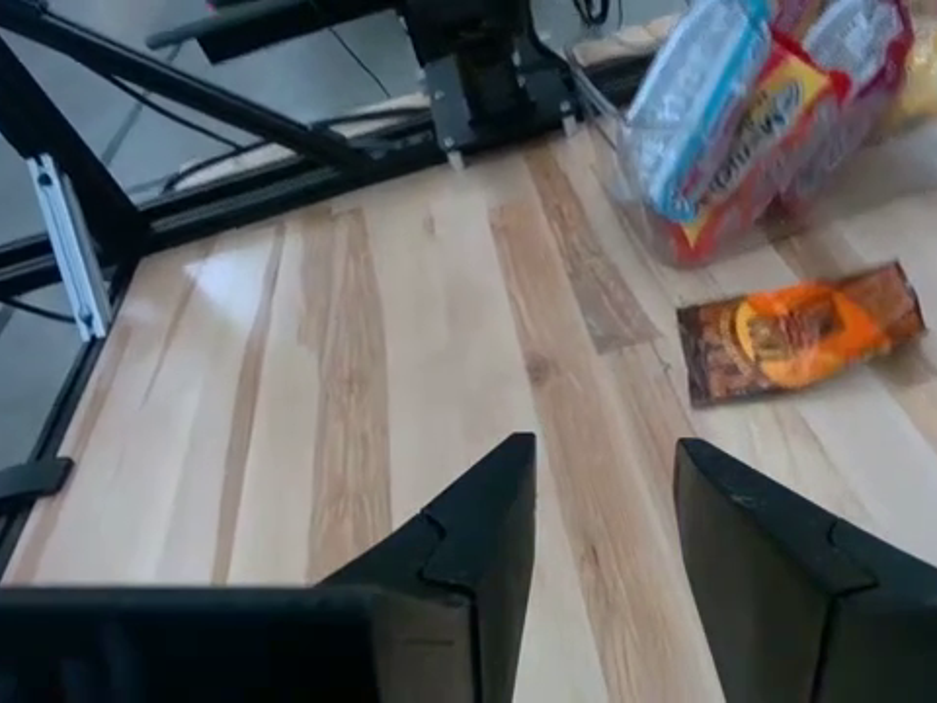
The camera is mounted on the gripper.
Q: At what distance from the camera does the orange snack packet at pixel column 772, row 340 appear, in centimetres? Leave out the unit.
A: 35.4
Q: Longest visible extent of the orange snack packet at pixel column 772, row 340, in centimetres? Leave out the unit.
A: 11.9
